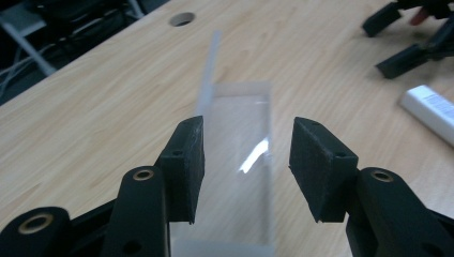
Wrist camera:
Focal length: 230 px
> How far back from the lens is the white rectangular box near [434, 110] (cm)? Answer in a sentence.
I'd estimate 20.0 cm.
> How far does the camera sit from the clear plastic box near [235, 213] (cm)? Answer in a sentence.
It's 19.5 cm away.
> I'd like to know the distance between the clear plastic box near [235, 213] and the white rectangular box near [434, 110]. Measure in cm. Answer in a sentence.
That's roughly 19.5 cm.
